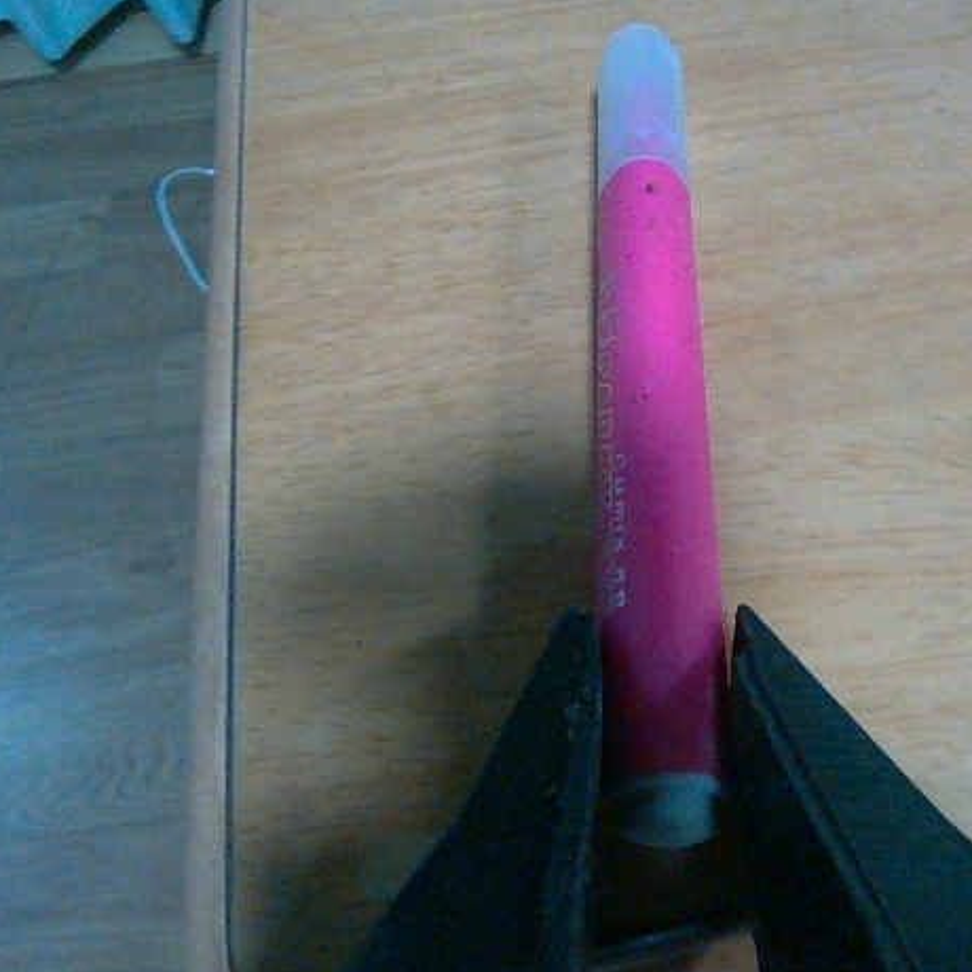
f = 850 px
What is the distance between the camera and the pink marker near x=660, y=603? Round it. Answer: It's about 4 in away.
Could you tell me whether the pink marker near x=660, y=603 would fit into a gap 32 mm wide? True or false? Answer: True
